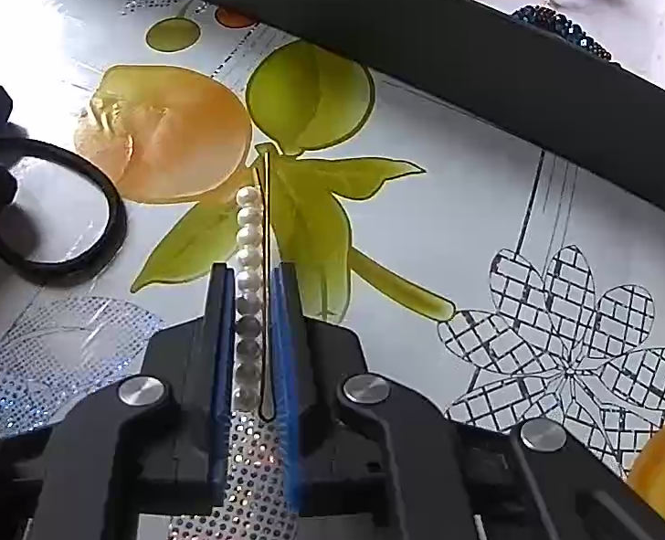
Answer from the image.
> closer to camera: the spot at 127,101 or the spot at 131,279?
the spot at 131,279
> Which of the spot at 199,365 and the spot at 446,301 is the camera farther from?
the spot at 446,301
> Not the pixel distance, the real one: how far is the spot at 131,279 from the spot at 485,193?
0.104 m
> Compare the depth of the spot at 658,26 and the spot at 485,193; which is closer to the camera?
the spot at 485,193
